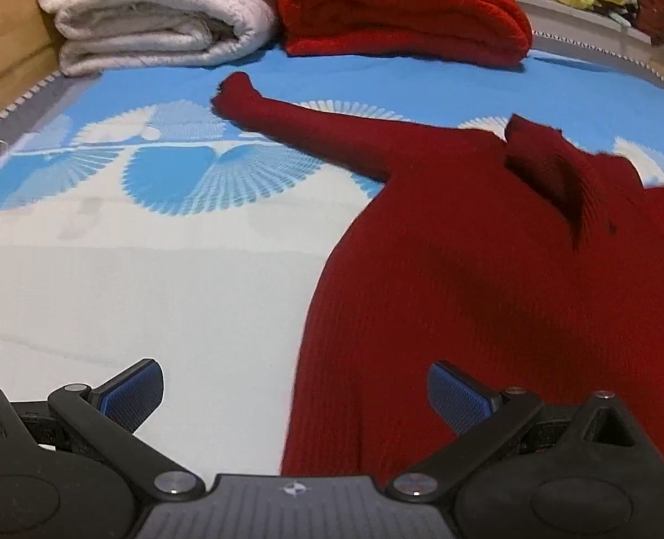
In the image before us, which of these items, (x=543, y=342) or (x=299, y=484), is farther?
(x=543, y=342)

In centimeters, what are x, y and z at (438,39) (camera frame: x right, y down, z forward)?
(24.5, -50.6, 77.8)

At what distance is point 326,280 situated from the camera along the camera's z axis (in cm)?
34.3

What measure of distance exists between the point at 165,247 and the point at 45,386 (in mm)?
183

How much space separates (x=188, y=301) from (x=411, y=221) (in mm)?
219

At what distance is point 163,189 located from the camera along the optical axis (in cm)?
45.4

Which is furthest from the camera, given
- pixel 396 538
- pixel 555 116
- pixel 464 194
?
pixel 555 116

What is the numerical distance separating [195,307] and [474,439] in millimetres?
296

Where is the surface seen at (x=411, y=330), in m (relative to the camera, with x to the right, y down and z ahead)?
(0.059, 0.045, 0.295)

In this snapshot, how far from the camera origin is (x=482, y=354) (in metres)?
0.287

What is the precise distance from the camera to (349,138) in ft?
1.614

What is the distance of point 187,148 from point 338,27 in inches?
18.95

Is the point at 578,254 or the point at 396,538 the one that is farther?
the point at 578,254

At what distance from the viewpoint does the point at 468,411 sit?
0.112 meters

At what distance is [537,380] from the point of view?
0.266 meters

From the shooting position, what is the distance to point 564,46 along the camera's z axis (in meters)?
1.045

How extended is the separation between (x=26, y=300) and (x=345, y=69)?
0.690 meters

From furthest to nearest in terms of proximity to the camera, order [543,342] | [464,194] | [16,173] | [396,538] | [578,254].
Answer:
[16,173]
[464,194]
[578,254]
[543,342]
[396,538]

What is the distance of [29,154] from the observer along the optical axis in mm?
534

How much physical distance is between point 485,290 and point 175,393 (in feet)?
0.855

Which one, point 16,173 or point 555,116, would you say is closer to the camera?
point 16,173

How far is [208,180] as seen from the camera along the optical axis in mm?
467

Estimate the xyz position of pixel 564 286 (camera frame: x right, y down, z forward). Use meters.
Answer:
(0.215, 0.016, 0.331)
